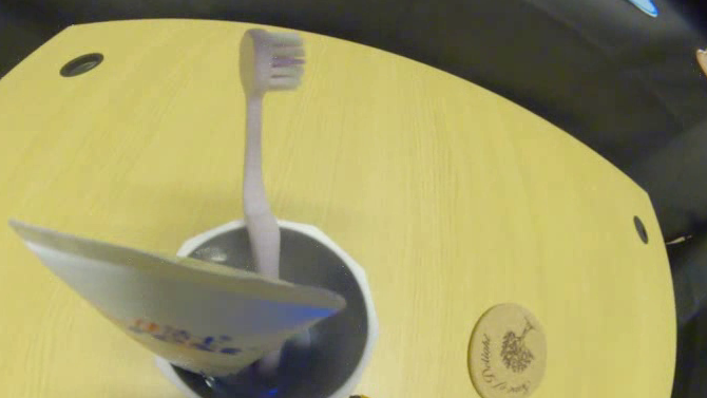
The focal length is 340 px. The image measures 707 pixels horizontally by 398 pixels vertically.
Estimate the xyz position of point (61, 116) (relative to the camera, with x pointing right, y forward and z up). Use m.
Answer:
(-0.290, 0.244, 0.121)

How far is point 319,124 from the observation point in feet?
1.084

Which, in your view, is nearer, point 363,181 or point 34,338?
point 34,338

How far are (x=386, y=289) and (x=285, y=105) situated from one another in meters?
0.229

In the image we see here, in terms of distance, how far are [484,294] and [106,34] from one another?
0.626 metres

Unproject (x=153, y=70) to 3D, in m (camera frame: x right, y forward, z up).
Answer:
(-0.218, 0.318, 0.187)

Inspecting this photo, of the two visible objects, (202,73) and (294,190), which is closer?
(294,190)

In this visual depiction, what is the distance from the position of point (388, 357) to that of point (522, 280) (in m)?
0.180

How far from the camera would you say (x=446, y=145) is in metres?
0.379

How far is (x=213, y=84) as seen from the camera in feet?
1.065

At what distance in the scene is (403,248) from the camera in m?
0.275

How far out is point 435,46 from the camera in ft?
1.673

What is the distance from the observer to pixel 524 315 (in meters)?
0.285

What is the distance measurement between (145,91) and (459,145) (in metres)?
0.359

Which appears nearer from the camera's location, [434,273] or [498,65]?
[434,273]

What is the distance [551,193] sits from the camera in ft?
1.354

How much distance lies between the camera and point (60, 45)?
1.039ft

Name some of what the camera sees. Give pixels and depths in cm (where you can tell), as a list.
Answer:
- toothbrush [258, 185]
- table [23, 195]: 18.4 cm
- cup [358, 299]
- coaster [505, 355]: 25.4 cm
